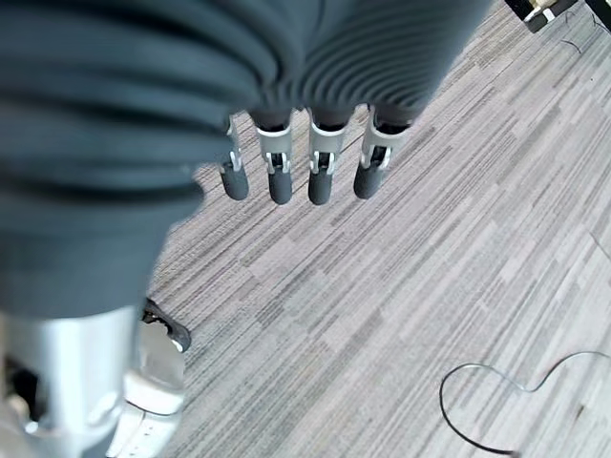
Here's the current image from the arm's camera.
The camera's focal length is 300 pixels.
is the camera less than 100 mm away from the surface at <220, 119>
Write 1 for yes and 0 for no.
1
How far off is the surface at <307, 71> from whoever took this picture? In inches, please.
Maybe 3.0 in.
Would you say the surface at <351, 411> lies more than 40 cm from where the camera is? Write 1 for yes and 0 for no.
1
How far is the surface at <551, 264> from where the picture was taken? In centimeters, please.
That's 87.9 cm.
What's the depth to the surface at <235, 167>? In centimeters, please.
It's about 15.3 cm away.
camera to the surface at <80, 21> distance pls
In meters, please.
Looks like 0.049 m.
